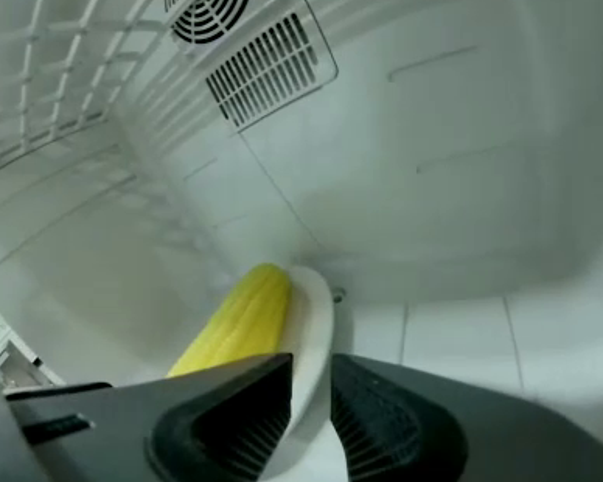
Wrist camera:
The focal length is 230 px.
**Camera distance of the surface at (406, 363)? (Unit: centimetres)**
11.6 cm

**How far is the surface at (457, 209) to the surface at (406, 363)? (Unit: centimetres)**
10.4 cm

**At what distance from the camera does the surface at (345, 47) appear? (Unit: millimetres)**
117 mm

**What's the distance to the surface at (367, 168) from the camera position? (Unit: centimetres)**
15.4 cm

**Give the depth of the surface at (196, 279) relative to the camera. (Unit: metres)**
0.277 m

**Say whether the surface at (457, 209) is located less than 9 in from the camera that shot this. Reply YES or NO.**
YES

